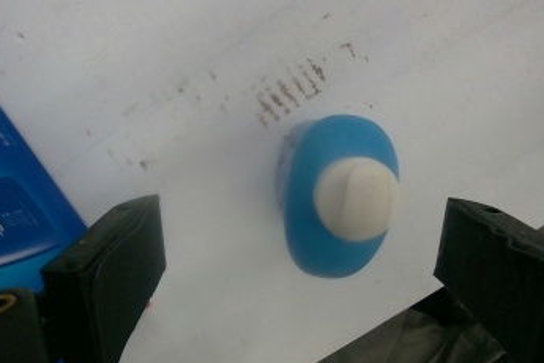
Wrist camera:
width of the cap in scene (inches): 1.2
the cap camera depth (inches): 4.9
